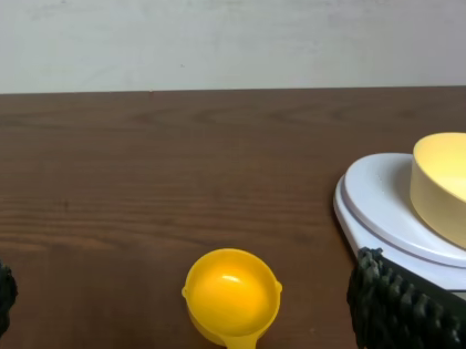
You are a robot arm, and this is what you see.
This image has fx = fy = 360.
Q: fingertip offset to the yellow scoop near <233, 287> in gripper frame?
a. right by 1.5 in, down by 5.5 in and forward by 5.0 in
b. right by 1.5 in, up by 5.5 in and forward by 5.0 in
c. left by 1.5 in, down by 5.5 in and forward by 5.0 in
d. left by 1.5 in, up by 5.5 in and forward by 5.0 in
a.
How far does the scale near <383, 225> sit from the gripper fingertips?
a. 23.0 in
b. 10.1 in
c. 6.7 in
d. 15.2 in
b.
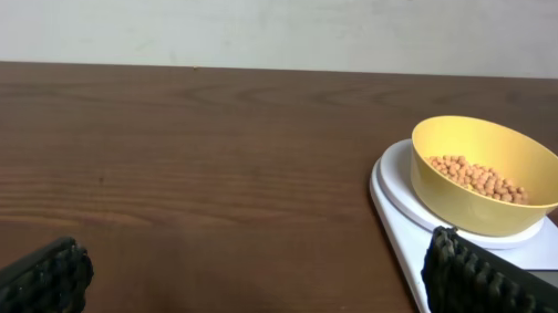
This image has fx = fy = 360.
How far does the scale near <539, 250> sit from the gripper fingertips?
a. 12.0 in
b. 18.8 in
c. 4.9 in
d. 7.7 in
a.
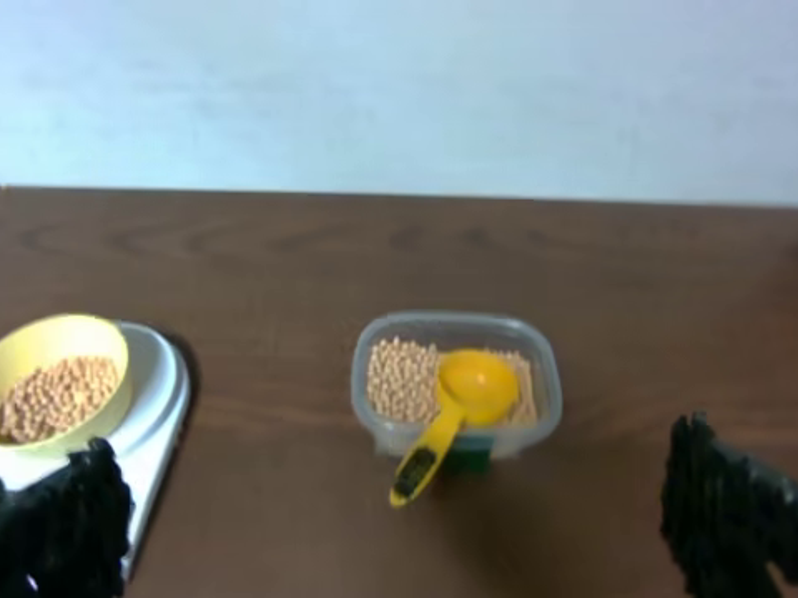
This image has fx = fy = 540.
How far does the yellow scoop near <477, 389> sit from the gripper fingertips?
a. 60.7 in
b. 36.6 in
c. 22.0 in
d. 13.3 in
d.
